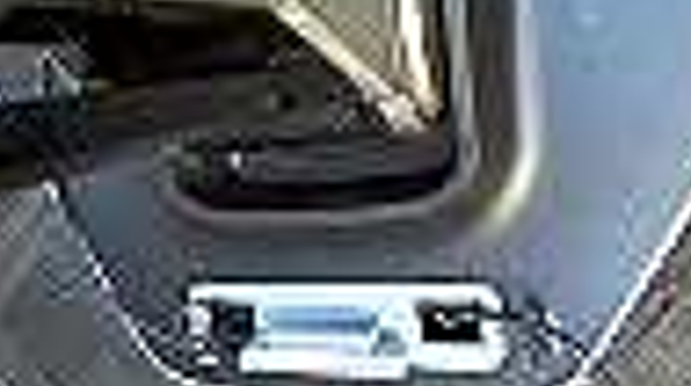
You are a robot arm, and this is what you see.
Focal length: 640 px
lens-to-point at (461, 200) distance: 38.5cm.
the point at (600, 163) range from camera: 36.5cm.
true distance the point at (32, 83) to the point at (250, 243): 24.4cm.
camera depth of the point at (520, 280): 38.9cm.
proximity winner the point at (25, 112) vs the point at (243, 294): The point at (25, 112).
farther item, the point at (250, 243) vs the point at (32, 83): The point at (32, 83).
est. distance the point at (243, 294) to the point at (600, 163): 25.0cm.
